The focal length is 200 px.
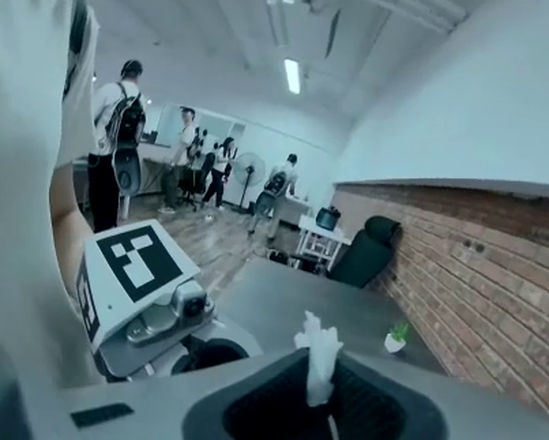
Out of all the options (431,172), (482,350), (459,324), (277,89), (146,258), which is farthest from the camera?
(277,89)

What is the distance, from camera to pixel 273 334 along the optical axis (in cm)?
52.6

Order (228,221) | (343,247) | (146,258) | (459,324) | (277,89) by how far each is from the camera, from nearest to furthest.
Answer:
(146,258)
(459,324)
(343,247)
(228,221)
(277,89)

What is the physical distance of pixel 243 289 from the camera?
0.717 meters

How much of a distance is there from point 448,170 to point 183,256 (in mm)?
984

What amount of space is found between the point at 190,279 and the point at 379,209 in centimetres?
179.5

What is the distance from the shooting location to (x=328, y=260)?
209.9 cm

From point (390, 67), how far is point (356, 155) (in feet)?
4.466

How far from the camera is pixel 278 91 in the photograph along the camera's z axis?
4611 millimetres

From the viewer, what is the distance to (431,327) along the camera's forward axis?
598 mm

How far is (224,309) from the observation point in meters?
0.584

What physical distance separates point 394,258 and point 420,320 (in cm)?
49.8

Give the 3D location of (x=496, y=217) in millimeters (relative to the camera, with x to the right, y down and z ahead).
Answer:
(778, -41, 467)

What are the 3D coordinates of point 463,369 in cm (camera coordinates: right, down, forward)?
(58.4, 47.7, 36.4)

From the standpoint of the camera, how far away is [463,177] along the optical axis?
1.862ft

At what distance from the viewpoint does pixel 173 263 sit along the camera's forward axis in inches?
6.69

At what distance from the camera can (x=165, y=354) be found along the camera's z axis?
13.5 cm

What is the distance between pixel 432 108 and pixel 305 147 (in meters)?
3.887

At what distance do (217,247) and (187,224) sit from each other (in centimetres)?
87.5

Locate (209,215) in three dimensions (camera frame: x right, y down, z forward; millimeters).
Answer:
(-1240, -88, 3963)

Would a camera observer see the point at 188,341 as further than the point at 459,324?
No

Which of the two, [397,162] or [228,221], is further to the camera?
[228,221]

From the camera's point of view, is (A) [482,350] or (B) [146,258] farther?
(A) [482,350]
